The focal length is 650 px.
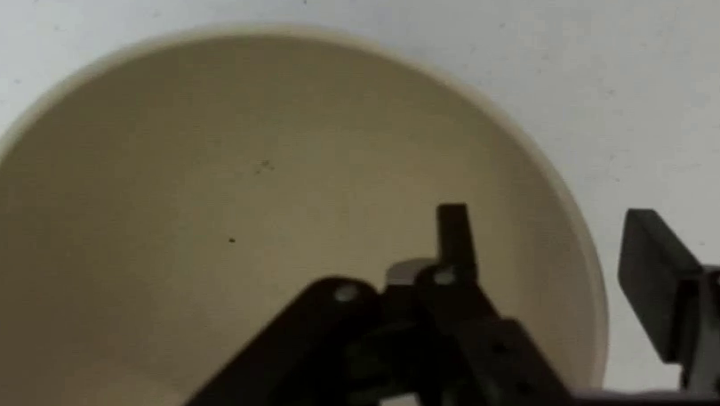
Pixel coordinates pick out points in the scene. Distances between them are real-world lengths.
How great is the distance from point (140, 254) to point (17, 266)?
34 millimetres

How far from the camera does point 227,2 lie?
0.655ft

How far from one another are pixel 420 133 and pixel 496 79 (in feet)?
0.10

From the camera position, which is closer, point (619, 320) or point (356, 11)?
point (356, 11)

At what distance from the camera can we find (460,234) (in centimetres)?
14.7

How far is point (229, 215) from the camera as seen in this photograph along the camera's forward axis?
21.4cm

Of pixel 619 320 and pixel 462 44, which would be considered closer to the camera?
pixel 462 44

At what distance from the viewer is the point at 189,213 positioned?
0.21m

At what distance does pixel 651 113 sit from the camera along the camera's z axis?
0.652ft

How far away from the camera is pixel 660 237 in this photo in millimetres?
142

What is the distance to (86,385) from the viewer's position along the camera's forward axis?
0.666 ft

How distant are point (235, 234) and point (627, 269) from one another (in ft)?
0.40

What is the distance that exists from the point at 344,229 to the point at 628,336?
0.11 meters

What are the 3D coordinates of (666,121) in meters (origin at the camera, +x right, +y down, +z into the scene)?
(0.098, -0.026, 0.199)

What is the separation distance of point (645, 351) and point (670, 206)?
5.6 centimetres

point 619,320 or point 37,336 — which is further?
point 619,320

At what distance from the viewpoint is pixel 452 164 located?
20.2 cm

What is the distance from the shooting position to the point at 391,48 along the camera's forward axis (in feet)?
0.65

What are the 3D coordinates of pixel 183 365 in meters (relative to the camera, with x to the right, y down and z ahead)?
(-0.057, 0.053, 0.224)

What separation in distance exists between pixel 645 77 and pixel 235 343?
16.2cm

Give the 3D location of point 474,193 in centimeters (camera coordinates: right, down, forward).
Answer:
(3.6, -0.3, 20.3)
